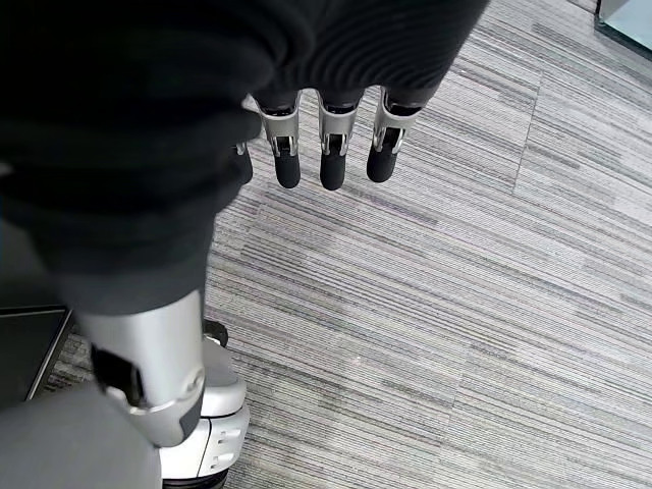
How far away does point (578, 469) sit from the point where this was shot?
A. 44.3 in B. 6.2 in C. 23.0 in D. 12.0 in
C.
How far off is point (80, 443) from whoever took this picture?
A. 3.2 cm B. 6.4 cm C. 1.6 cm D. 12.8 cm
D.
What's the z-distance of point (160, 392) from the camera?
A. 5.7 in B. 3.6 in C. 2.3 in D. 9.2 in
B.
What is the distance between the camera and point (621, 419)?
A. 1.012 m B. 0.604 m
B.
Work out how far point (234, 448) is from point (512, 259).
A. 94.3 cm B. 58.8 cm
B.
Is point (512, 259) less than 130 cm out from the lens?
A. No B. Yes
B.
